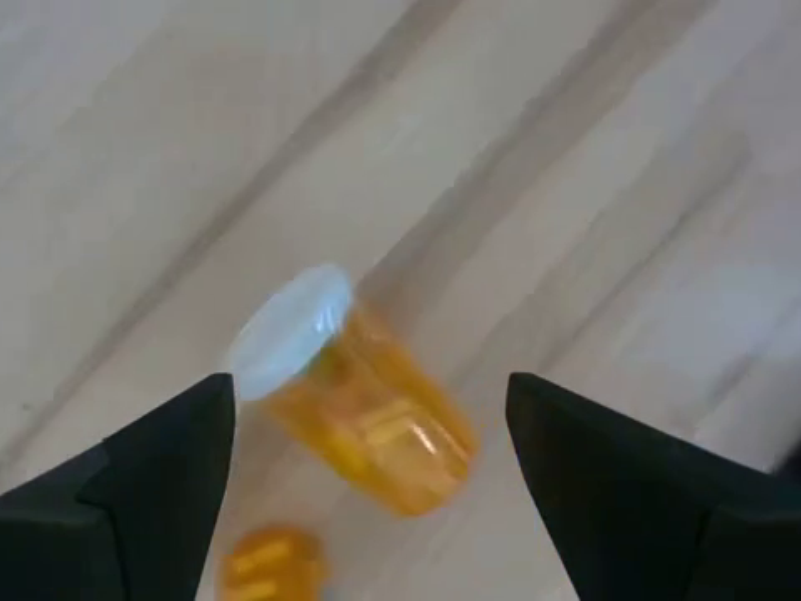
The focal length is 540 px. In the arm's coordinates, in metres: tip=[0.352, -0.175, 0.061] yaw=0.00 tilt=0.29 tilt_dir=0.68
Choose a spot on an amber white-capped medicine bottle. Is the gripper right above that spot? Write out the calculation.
Amber white-capped medicine bottle: pixel (322, 366)
Spot straight below the gripper: (341, 364)
Error right in the picture ≈ -0.005 m
Error up in the picture ≈ 0.000 m
Picture right, in the arm's axes = (cos(yaw), sin(yaw)) = (cos(0.00), sin(0.00)) = (1.000, 0.000)
Picture up, in the arm's axes = (-sin(yaw), cos(yaw)) = (0.000, 1.000)
Move = error right × picture right + error up × picture up = -0.005 × (1.000, 0.000) + 0.000 × (0.000, 1.000) = (-0.005, 0.000) m
Goal = tip + move = (0.352, -0.175) + (-0.005, 0.000) = (0.347, -0.175) m
Length of the move = √((-0.005)² + 0.000²) = 0.005 m
Lined up (within 0.02 m)? 0.005 < 0.02, so yes
